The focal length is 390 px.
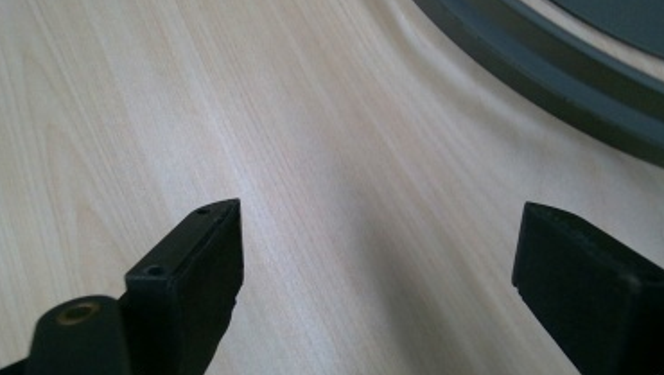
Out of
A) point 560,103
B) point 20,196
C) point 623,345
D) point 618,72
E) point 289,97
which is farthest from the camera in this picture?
point 20,196

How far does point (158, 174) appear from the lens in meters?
0.168

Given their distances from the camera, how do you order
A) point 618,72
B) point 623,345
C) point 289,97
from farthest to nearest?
point 289,97
point 618,72
point 623,345

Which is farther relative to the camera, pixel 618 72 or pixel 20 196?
pixel 20 196

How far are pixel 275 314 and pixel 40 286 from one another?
110mm

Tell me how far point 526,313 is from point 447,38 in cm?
10.5

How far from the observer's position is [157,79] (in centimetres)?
17.4

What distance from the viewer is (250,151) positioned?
161 millimetres

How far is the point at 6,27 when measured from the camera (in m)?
0.195

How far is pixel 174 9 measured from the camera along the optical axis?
0.177 m

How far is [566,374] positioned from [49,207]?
8.61 inches

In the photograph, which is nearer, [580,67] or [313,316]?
[580,67]

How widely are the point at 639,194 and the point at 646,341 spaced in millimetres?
89

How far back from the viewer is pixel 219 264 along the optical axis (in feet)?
0.226

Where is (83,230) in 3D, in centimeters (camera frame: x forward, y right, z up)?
(17.2, -10.9, -1.9)

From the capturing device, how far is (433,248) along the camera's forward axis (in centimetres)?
14.1

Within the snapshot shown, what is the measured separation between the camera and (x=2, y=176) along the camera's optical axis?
185 mm

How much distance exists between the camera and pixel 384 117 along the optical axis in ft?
0.497

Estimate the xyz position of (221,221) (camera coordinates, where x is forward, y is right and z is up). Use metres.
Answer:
(0.073, -0.020, -0.006)

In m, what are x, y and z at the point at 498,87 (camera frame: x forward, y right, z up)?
(0.144, 0.062, 0.037)

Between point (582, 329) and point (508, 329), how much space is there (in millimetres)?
65

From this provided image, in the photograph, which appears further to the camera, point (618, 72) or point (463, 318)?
point (463, 318)

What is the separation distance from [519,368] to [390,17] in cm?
13.9
